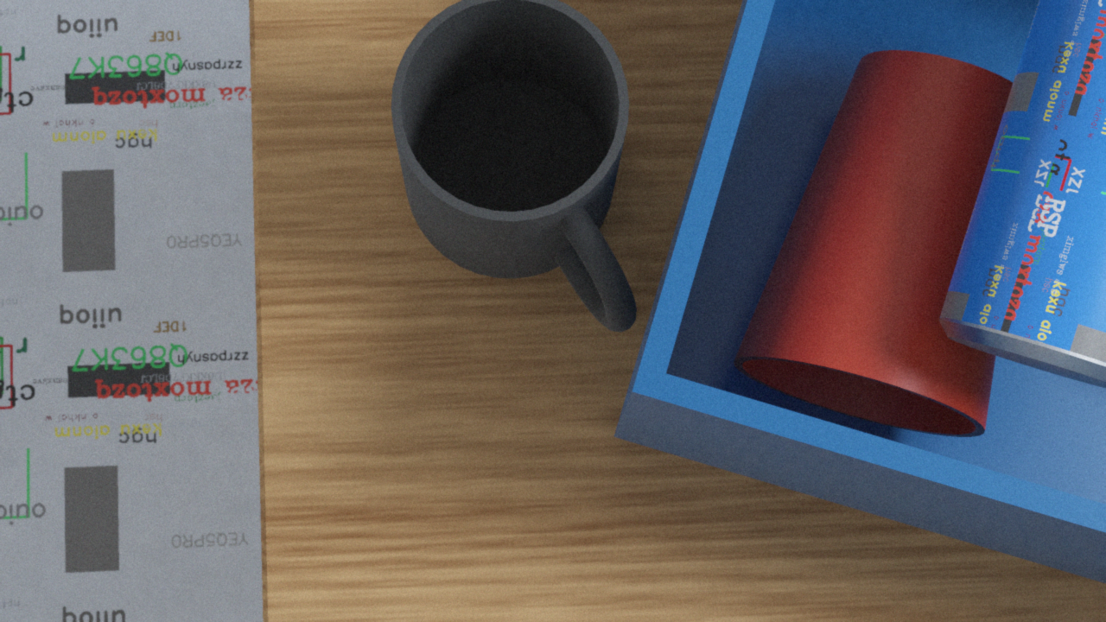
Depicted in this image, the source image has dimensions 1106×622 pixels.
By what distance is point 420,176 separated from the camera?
719mm

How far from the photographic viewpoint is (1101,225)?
0.679 meters

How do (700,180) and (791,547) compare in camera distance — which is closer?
(700,180)

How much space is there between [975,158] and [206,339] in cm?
87.6

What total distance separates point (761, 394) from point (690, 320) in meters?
0.035

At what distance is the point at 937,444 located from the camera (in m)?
0.806

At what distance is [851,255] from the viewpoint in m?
0.739

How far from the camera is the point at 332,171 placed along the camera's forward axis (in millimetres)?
820

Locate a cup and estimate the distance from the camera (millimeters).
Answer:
[885, 252], 736 millimeters

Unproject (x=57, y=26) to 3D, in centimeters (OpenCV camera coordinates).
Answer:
(-33.2, -19.1, 157.6)

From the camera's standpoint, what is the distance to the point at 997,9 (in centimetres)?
83.2

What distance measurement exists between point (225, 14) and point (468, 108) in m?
0.793

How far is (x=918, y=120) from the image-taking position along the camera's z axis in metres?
0.749

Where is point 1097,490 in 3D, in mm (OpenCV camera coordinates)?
(186, 61, 804)

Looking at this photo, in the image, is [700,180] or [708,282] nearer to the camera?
[700,180]

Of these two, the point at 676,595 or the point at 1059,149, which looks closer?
the point at 1059,149

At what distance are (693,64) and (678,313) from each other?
16.3cm

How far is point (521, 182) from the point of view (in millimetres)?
817
